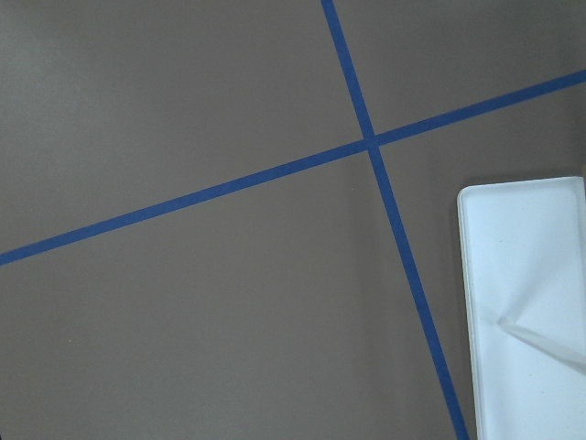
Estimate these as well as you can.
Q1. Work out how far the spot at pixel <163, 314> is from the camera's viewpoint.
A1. Roughly 0.377 m

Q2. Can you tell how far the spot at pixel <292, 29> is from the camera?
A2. Roughly 0.373 m

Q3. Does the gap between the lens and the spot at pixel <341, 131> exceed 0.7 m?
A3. No

